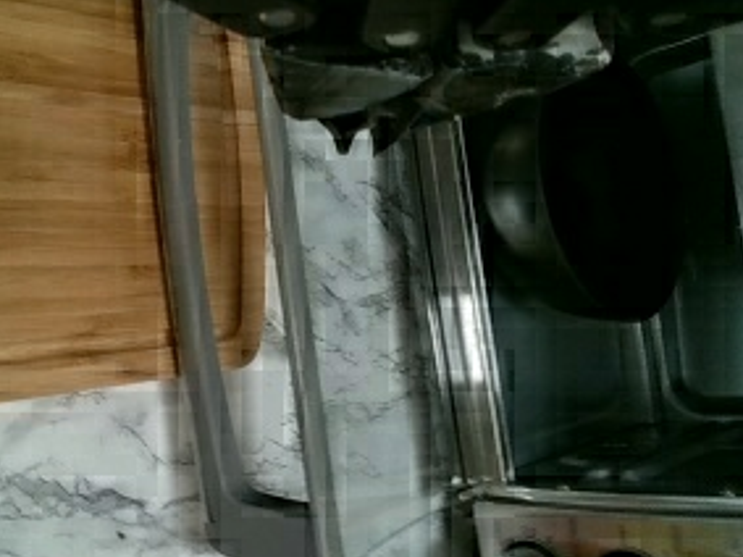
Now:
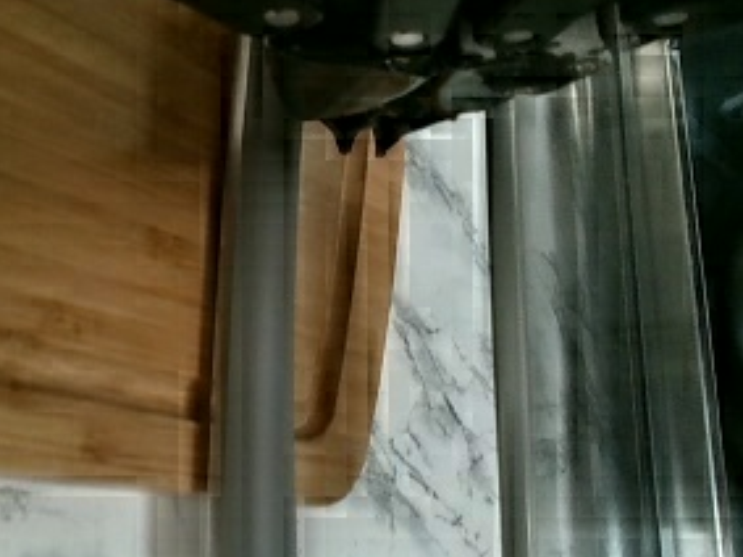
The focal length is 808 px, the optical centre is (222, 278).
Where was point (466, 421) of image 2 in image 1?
[338, 294]
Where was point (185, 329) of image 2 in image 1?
[158, 307]
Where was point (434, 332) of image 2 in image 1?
[311, 249]
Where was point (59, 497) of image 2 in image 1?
[118, 390]
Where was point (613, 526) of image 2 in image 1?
[432, 334]
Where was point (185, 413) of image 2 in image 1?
[166, 344]
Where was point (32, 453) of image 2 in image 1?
[103, 379]
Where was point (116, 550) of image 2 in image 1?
[149, 406]
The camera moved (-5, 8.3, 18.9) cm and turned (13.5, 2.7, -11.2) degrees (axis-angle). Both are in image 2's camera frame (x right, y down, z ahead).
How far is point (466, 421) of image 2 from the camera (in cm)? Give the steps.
Match in image 1: (338, 294)
Lens distortion: small
Corrected for the turn = (338, 294) rotated by (-13.5, -2.7, 11.2) degrees = (278, 507)
Shift in x = 278 - 466 = -188 px
Pixels from centre = 278 - 222 = 56 px
Depth = (focal length * move right - pixels from centre * move ahead) / shift = (808 * (-5) - 56 * 18.9) / (-188) = (-4040 - 1058.4) / (-188) = -5098.4 / (-188) = 27.1 cm
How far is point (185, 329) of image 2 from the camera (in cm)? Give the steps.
Match in image 1: (158, 307)
Lens distortion: small
Corrected for the turn = (158, 307) rotated by (-13.5, -2.7, 11.2) degrees = (93, 485)
Shift in y = 485 - 329 = 156 px
Pixels from centre = 485 - 278 = 207 px
Depth = (focal length * move down - pixels from centre * move ahead) / shift = (808 * 8.3 - 207 * 18.9) / 156 = (6706.4 - 3912.3) / 156 = 2794.1 / 156 = 17.9 cm
